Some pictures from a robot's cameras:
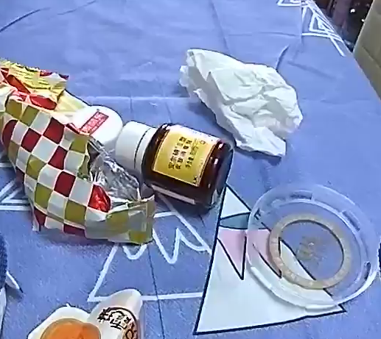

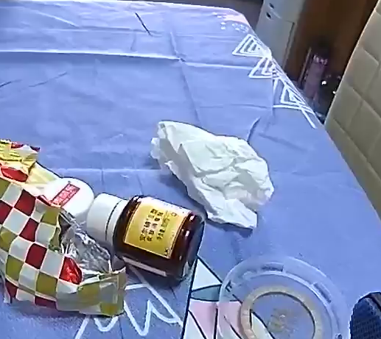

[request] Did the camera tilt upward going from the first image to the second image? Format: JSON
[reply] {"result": "yes"}
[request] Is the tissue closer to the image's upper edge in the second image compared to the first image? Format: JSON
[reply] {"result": "no"}
